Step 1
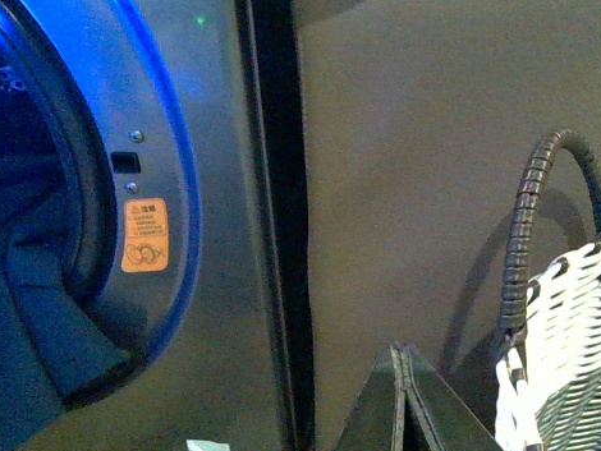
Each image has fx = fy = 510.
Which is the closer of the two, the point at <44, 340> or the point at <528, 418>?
The point at <528, 418>
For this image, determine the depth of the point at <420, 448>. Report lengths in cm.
7.6 cm
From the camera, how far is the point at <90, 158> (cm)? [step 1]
36.2 cm
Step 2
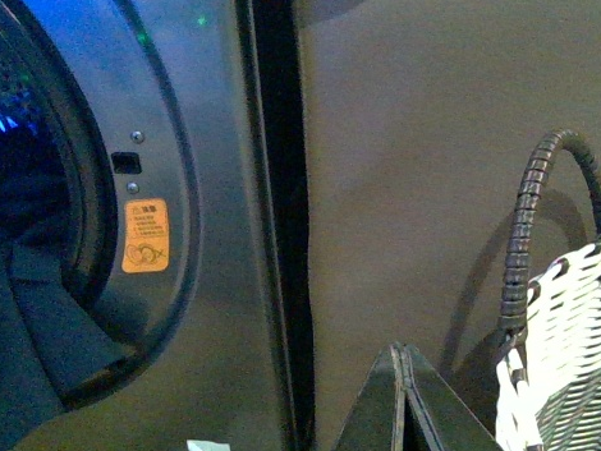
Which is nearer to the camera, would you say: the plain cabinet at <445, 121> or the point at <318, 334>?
The plain cabinet at <445, 121>
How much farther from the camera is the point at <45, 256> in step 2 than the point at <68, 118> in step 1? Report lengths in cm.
7.3 cm
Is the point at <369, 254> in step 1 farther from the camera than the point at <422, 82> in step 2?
Yes
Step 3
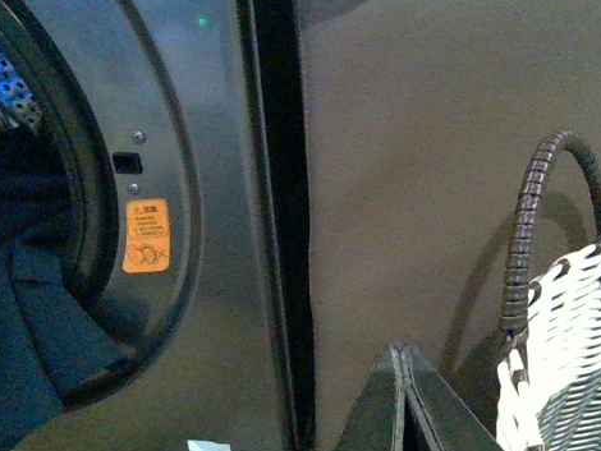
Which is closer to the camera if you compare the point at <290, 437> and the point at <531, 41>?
The point at <531, 41>
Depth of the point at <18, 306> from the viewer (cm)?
42.2 cm
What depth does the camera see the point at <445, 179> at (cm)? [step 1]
33.9 cm
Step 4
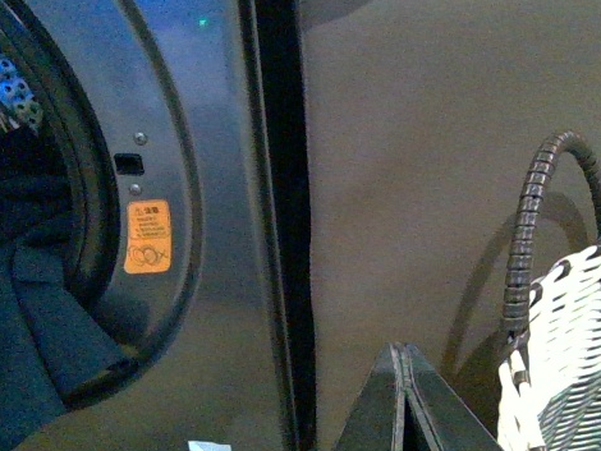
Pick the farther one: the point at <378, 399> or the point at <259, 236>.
The point at <259, 236>
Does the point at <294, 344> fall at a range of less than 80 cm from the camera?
Yes
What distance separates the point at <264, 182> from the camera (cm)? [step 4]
35.7 cm
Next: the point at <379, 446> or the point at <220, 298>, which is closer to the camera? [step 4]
The point at <379, 446>
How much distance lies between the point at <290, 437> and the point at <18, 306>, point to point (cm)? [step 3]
26.1 cm
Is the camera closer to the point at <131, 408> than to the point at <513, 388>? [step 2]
No
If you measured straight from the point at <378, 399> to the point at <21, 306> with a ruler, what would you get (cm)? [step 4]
41.9 cm
